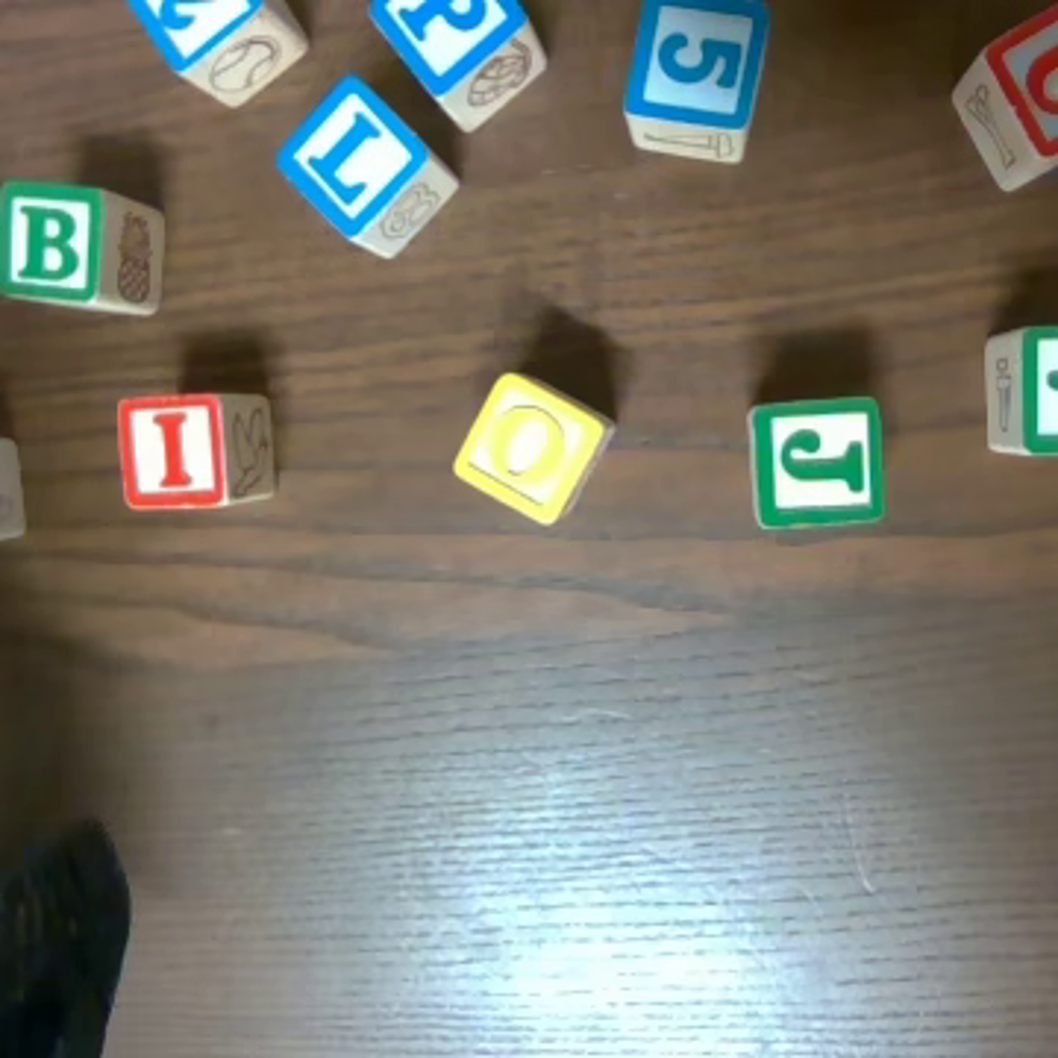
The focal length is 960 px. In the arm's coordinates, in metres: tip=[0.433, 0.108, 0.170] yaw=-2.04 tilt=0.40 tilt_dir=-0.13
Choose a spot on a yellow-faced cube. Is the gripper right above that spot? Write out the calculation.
Yellow-faced cube: at (539, 436)
Spot straight below the gripper: (667, 616)
Gap right in the image ≈ -0.031 m
Gap up in the image ≈ 0.049 m
Image right, in the arm's axes = (cos(yaw), sin(yaw)) = (cos(-2.04), sin(-2.04)) = (-0.452, -0.892)
Image up, in the arm's axes = (-sin(yaw), cos(yaw)) = (0.892, -0.452)
Move = gap right × image right + gap up × image up = -0.031 × (-0.452, -0.892) + 0.049 × (0.892, -0.452) = (0.058, 0.006) m
New position = tip + move = (0.433, 0.108) + (0.058, 0.006) = (0.491, 0.114) m
Length of the move = √(0.058² + 0.006²) = 0.058 m
Lined up (within 0.02 m)? 0.058 ≥ 0.02, so no
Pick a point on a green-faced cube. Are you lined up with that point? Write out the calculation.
Green-faced cube: at (818, 486)
Spot straight below the gripper: (667, 616)
Gap right in the image ≈ 0.037 m
Gap up in the image ≈ 0.038 m
Image right, in the arm's axes = (cos(yaw), sin(yaw)) = (cos(-2.04), sin(-2.04)) = (-0.452, -0.892)
Image up, in the arm's axes = (-sin(yaw), cos(yaw)) = (0.892, -0.452)
Move = gap right × image right + gap up × image up = 0.037 × (-0.452, -0.892) + 0.038 × (0.892, -0.452) = (0.017, -0.050) m
New position = tip + move = (0.433, 0.108) + (0.017, -0.050) = (0.450, 0.058) m
Length of the move = √(0.017² + (-0.050)²) = 0.053 m
Lined up (within 0.02 m)? 0.053 ≥ 0.02, so no
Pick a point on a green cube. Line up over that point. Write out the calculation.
Green cube: at (80, 239)
Spot straight below the gripper: (667, 616)
Gap right in the image ≈ -0.153 m
Gap up in the image ≈ 0.101 m
Image right, in the arm's axes = (cos(yaw), sin(yaw)) = (cos(-2.04), sin(-2.04)) = (-0.452, -0.892)
Image up, in the arm's axes = (-sin(yaw), cos(yaw)) = (0.892, -0.452)
Move = gap right × image right + gap up × image up = -0.153 × (-0.452, -0.892) + 0.101 × (0.892, -0.452) = (0.159, 0.091) m
New position = tip + move = (0.433, 0.108) + (0.159, 0.091) = (0.592, 0.199) m
Length of the move = √(0.159² + 0.091²) = 0.183 m
Lined up already (within 0.02 m)? 0.183 ≥ 0.02, so no
